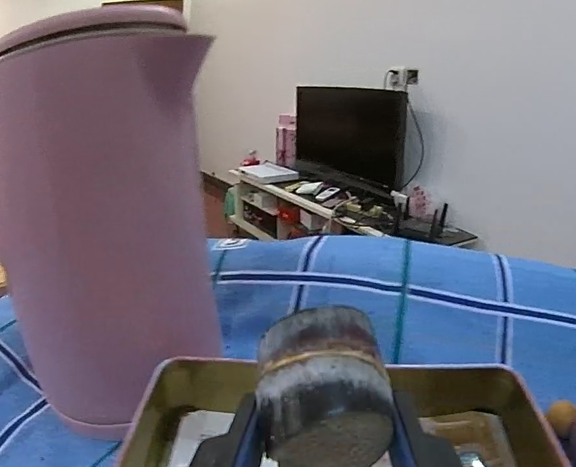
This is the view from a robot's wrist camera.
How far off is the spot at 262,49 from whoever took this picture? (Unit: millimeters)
2700 mm.
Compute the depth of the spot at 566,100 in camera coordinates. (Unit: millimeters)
1073 mm.
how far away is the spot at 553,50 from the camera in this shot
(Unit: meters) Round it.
1.07 m.
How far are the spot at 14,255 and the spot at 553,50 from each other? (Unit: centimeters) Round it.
155 cm.
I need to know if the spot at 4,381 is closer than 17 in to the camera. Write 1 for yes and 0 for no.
1
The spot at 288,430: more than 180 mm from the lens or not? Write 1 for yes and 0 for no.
0
